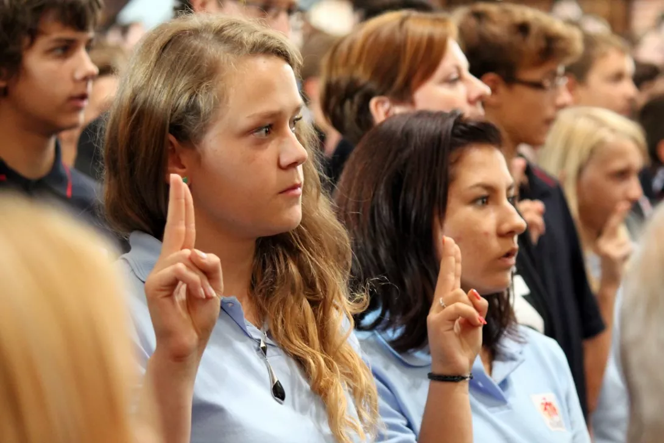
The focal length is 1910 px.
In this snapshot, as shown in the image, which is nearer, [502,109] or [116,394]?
[116,394]

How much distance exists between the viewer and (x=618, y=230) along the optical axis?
22.8 feet

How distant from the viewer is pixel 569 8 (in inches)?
762

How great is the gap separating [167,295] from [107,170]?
28.2 inches

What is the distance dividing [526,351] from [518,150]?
214cm

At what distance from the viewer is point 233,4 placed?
542 centimetres

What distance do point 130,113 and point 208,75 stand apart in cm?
16

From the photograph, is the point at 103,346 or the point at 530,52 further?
the point at 530,52

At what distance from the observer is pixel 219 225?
3482 millimetres

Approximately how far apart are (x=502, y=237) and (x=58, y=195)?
128 cm

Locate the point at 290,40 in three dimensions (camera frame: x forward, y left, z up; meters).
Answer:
(3.77, 0.08, 0.36)

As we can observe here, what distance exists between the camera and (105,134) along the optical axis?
3.54m

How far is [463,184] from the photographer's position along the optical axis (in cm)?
432

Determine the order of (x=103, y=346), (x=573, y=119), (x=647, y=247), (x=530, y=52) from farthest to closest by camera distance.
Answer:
1. (x=573, y=119)
2. (x=530, y=52)
3. (x=647, y=247)
4. (x=103, y=346)

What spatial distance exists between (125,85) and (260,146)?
278 millimetres

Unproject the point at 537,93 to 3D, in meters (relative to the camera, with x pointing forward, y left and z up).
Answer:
(6.31, -0.68, 0.42)

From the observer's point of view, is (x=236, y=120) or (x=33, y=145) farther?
(x=33, y=145)

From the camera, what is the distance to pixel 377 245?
4.34 meters

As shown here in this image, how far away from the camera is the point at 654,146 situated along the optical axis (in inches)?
406

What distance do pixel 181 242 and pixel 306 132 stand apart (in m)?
1.07

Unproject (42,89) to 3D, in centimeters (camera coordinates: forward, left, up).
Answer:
(493, 75, 34)

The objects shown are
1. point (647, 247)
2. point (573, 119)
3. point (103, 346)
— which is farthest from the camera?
point (573, 119)

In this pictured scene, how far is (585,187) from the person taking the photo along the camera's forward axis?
7641 mm
